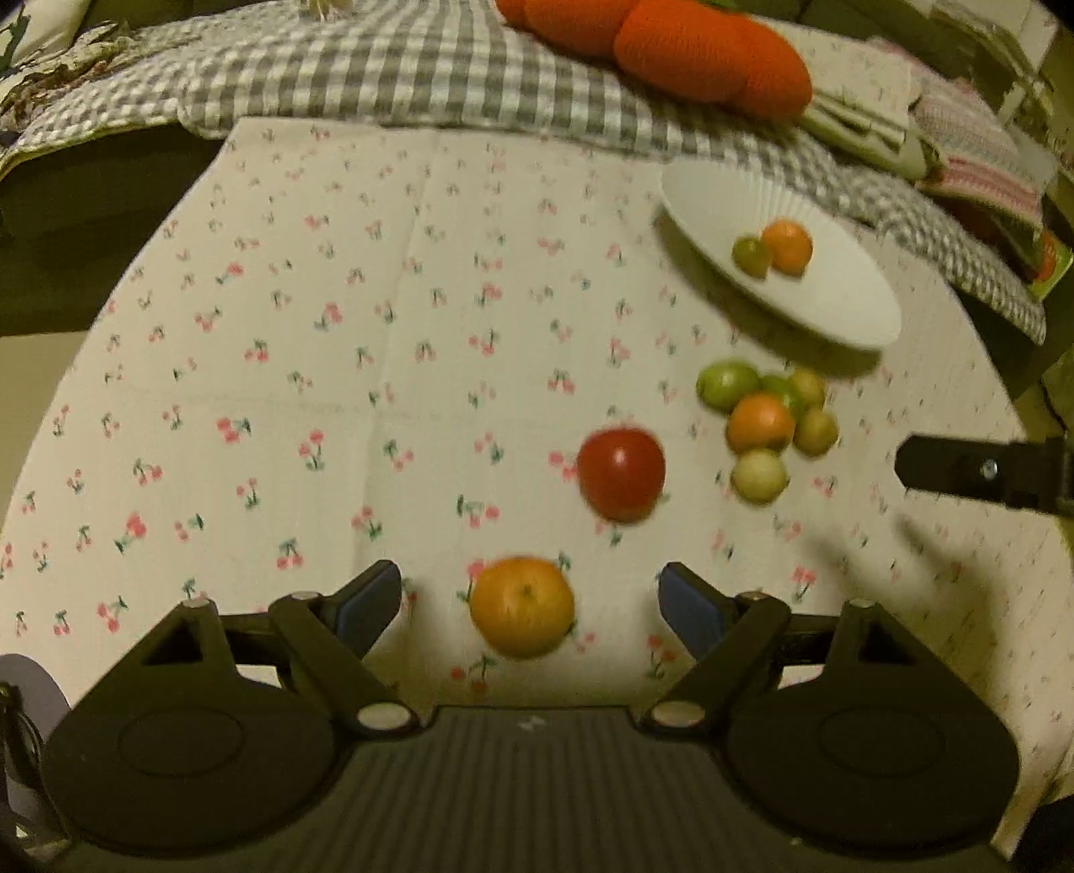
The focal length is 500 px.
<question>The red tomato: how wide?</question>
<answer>0.037 m</answer>
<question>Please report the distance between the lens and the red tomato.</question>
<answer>0.196 m</answer>
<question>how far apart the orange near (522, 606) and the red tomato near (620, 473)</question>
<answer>0.071 m</answer>
